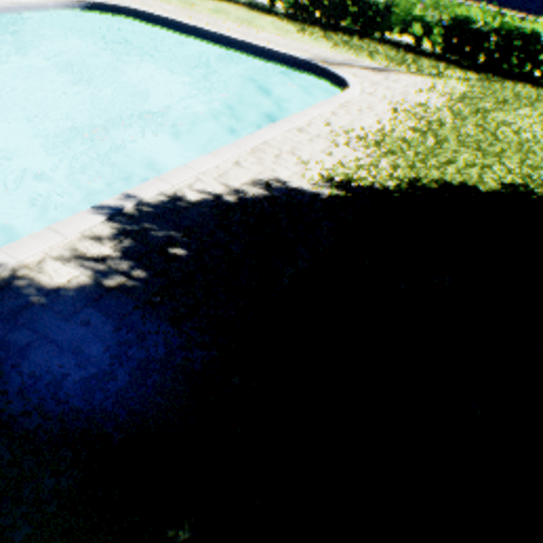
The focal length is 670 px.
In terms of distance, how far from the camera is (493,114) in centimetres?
1942

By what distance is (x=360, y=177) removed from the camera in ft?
39.9

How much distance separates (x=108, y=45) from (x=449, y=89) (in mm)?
10914

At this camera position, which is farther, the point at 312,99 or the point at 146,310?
the point at 312,99

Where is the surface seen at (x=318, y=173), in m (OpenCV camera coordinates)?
(0.73, -1.71, 11.86)

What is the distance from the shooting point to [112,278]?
7.30 m

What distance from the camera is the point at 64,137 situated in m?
17.4

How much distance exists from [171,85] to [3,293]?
17.0m

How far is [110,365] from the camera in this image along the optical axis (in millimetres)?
6062

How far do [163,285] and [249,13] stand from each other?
2098 centimetres

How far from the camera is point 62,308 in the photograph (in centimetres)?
657

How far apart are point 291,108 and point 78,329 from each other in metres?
15.8

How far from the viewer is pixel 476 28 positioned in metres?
25.5

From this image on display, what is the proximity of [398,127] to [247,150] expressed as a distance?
5154mm

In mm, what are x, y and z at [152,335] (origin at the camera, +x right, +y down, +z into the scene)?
(-1200, 627, 6657)

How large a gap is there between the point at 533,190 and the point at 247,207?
6519 millimetres

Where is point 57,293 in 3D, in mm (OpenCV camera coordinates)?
(-2226, 232, 6761)

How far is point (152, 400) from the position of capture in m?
5.81

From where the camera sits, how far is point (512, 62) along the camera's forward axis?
2533 cm
